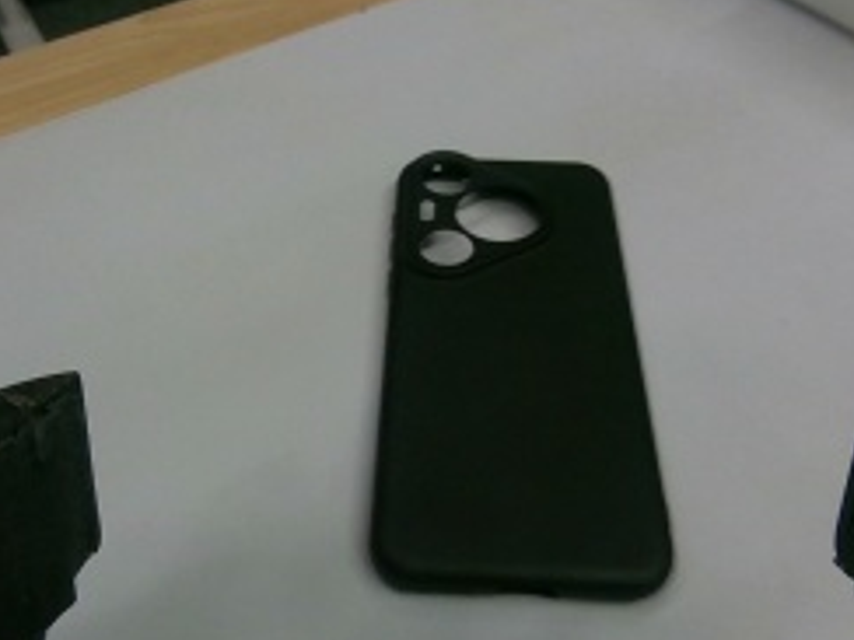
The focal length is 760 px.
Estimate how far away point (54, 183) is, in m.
0.289
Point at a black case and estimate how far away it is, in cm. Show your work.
Location: (519, 379)
Edge pixels: (383, 369), (641, 380)
Size in the image = √((641 − 383)² + (380 − 369)²) = 258 px
Real size ≈ 7.6 cm
Depth = focal length × real size / size in the image = 760 × 7.6 / 258 = 22.4 cm
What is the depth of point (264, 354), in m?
0.240
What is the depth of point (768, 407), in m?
0.227
